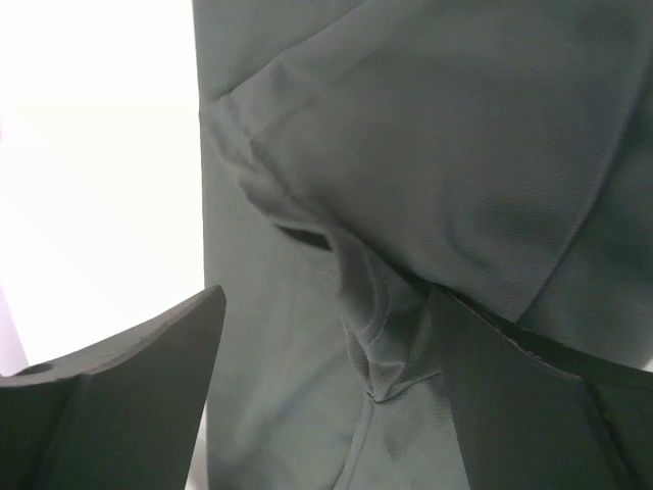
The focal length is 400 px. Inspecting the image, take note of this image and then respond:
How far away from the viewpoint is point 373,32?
0.451ft

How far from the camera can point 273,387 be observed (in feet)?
0.700

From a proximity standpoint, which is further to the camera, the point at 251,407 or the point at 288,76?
the point at 251,407

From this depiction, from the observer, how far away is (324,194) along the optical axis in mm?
165

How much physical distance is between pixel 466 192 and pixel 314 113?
0.223 feet

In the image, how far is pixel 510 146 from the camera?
126mm

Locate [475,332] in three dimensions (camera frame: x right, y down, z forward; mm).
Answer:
(37, 24, 103)

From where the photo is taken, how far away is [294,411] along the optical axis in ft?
0.703

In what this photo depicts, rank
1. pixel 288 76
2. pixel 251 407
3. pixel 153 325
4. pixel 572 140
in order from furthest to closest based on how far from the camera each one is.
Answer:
pixel 251 407, pixel 288 76, pixel 572 140, pixel 153 325

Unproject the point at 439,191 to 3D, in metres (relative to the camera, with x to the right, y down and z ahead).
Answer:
(0.037, -0.017, 0.139)

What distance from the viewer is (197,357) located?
11.7cm

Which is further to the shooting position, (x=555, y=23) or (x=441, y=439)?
(x=441, y=439)

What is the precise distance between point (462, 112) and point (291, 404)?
170 millimetres

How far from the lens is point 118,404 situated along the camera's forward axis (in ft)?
0.242

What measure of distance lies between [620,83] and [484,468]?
4.45 inches

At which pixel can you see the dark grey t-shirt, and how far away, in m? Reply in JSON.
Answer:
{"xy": [459, 133], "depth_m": 0.132}

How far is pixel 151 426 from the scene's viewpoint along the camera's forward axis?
8.7cm

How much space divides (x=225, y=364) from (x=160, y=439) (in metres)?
0.134
